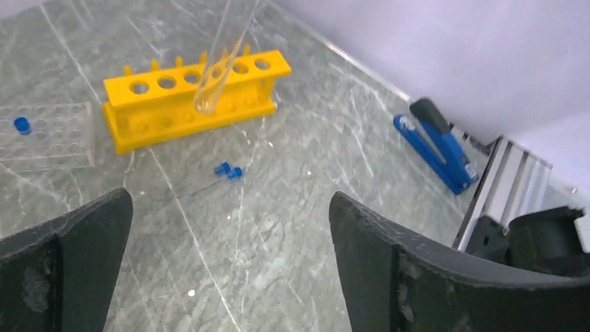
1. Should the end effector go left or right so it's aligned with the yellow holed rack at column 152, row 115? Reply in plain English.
To line up with the yellow holed rack at column 152, row 115, the gripper must shift left.
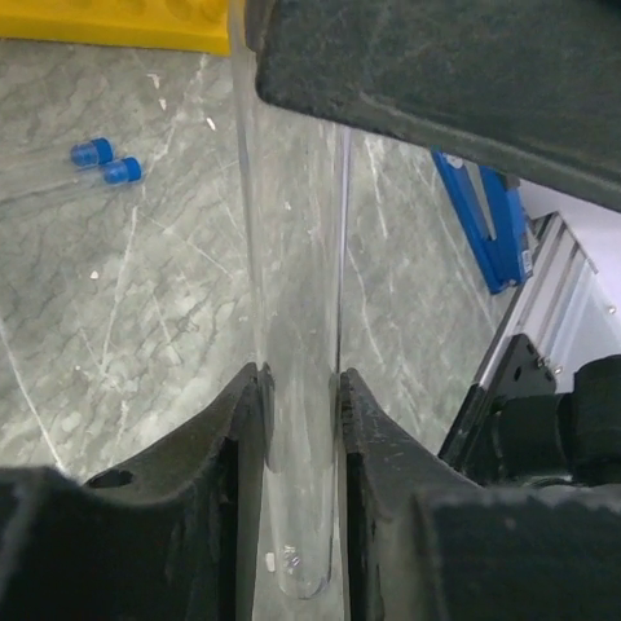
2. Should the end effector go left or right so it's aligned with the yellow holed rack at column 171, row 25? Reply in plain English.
To line up with the yellow holed rack at column 171, row 25, the gripper must shift left.
